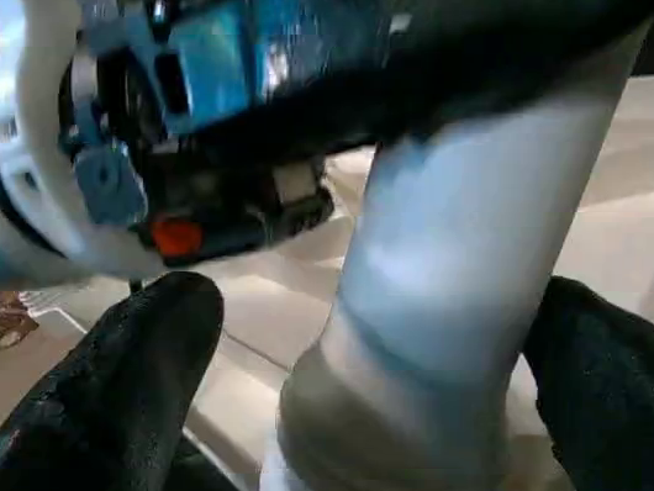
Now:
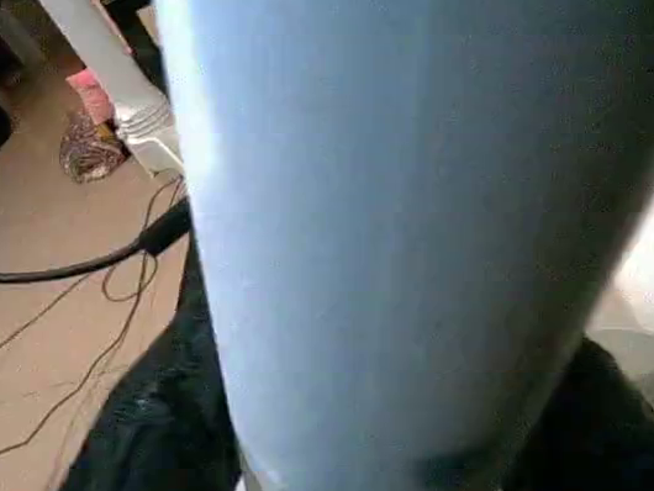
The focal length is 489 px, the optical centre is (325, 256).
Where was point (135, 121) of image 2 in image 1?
[32, 295]
